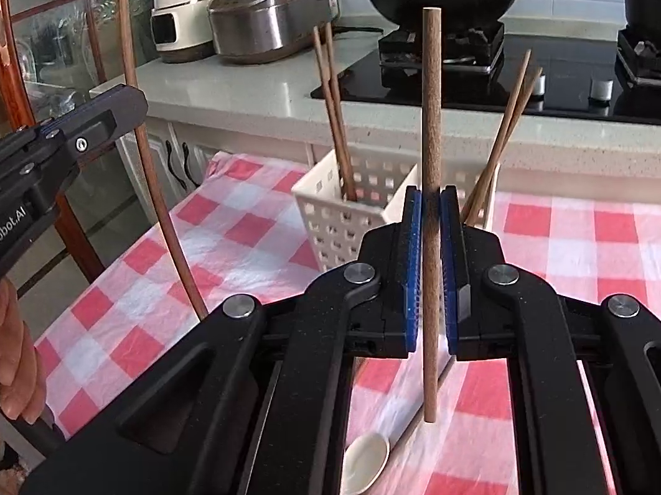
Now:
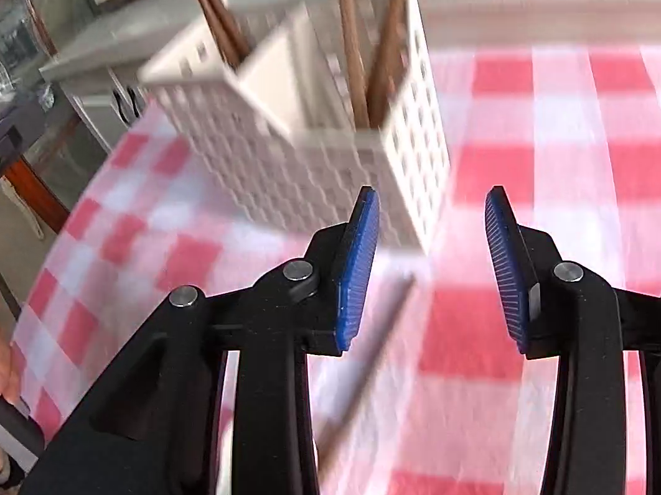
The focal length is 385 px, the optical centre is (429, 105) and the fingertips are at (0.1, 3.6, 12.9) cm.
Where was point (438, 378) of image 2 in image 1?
[469, 416]
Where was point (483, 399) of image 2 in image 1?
[498, 430]
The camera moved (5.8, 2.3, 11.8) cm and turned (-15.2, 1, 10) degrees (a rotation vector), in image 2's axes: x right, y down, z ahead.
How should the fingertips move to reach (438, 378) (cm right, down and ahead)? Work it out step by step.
In image 1: (469, 416)
Lens distortion: too large to triangulate
Depth: about 16.6 cm
Right of the camera: about 0.5 cm
Down from the camera: about 14.4 cm
From the fingertips = (right, down, depth) - fingertips = (0.5, 14.4, 16.6) - (0.1, 3.6, 12.9) = (0.4, 10.8, 3.7) cm
Would closing now pinch that exact spot? no
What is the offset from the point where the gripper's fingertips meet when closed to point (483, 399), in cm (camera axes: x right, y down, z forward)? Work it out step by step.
In image 1: (498, 430)
Lens distortion: too large to triangulate
Depth: about 15.2 cm
Right of the camera: about 2.7 cm
Down from the camera: about 15.0 cm
From the fingertips = (right, down, depth) - fingertips = (2.7, 15.0, 15.2) - (0.1, 3.6, 12.9) = (2.6, 11.4, 2.3) cm
Would closing now pinch that exact spot? no
